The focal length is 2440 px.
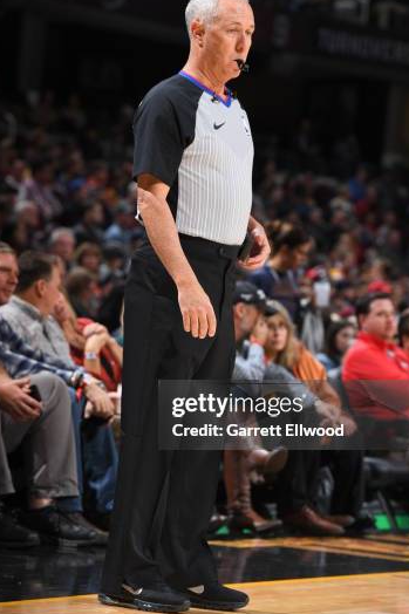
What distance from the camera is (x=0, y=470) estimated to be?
897 cm

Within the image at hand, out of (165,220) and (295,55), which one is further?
(295,55)

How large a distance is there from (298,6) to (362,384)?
30089mm

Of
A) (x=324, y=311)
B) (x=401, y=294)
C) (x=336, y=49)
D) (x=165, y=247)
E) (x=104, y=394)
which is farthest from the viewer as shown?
(x=336, y=49)

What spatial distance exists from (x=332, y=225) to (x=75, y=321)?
822 inches

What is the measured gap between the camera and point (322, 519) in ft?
38.3

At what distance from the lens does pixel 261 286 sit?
13.6 m

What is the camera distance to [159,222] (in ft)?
21.3

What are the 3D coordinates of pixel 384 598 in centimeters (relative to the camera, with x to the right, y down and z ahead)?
(55, 89, 748)

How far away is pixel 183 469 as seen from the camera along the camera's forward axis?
687cm

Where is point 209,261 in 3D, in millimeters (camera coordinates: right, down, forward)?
(13, -126, 6804)

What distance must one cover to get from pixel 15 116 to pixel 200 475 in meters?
26.1

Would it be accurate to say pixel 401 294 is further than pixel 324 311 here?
Yes

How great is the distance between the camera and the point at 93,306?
15011 millimetres

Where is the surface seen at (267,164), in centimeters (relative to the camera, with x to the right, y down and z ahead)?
(94, -212, 3630)

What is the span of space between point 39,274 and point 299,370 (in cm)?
226

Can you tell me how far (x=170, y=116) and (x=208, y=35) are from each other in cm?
28

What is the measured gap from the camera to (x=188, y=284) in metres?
6.42

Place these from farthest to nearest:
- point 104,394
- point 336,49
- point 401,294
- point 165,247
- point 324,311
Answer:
point 336,49 > point 401,294 > point 324,311 > point 104,394 > point 165,247

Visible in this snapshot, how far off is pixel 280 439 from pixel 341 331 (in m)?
8.01

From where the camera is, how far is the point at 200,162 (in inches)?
266

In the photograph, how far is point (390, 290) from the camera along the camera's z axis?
65.2 ft
